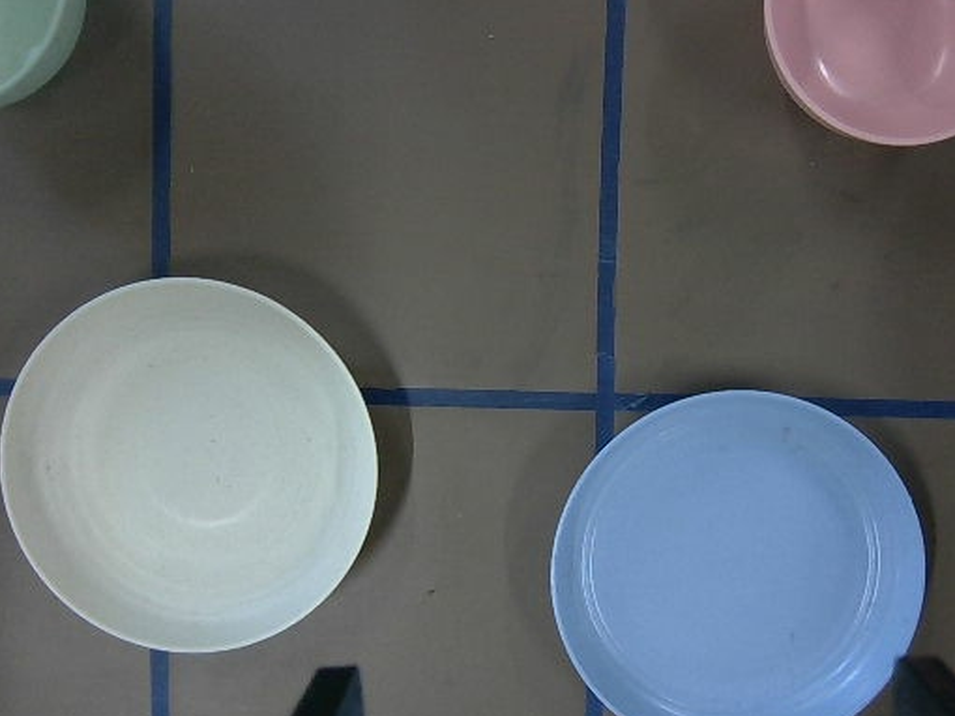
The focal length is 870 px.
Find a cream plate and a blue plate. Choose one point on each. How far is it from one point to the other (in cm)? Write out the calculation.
Cream plate: at (190, 462), depth ≈ 48.2 cm
Blue plate: at (740, 570), depth ≈ 48.9 cm
Gap across the image ≈ 31.4 cm
Depth gap = 48.9 − 48.2 = 0.7 cm
Straight-line distance = √(gap across the image² + depth gap²) = √(31.4² + 0.7²) = 31.4 cm
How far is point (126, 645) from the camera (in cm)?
49.4
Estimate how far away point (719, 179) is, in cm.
47.9
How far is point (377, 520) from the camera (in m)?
0.489
